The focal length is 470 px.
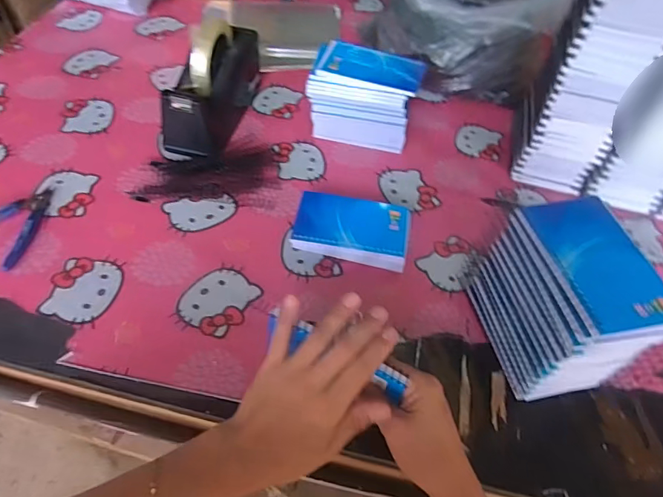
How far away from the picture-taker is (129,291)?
51.2 cm

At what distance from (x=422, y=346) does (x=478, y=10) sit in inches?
18.19

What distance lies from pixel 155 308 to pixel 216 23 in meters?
0.394

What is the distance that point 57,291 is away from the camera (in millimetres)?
502

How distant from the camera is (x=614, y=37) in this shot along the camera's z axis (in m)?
0.493

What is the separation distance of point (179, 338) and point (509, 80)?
0.635m

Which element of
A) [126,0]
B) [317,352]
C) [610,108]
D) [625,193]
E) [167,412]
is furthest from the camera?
[126,0]

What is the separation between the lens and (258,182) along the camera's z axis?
62.6 centimetres

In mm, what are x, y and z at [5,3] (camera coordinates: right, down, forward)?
(-1439, -1082, 2052)

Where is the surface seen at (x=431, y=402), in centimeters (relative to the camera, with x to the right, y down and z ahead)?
(8.1, 12.5, 37.8)

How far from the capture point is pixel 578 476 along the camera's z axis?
1.376ft

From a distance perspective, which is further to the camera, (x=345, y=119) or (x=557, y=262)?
(x=345, y=119)

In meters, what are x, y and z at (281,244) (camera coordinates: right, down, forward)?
(-0.061, -0.005, 0.568)

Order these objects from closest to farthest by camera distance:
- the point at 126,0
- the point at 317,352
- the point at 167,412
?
the point at 317,352
the point at 167,412
the point at 126,0

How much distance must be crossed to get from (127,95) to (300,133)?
0.287 metres

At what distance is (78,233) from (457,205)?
1.570 ft

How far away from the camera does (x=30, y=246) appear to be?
0.533 m

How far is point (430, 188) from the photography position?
2.110 feet

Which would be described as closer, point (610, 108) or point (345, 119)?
point (610, 108)

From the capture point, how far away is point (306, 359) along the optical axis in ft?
1.246

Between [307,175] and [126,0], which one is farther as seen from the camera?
[126,0]

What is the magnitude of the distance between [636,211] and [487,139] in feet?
0.756

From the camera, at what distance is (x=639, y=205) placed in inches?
25.33
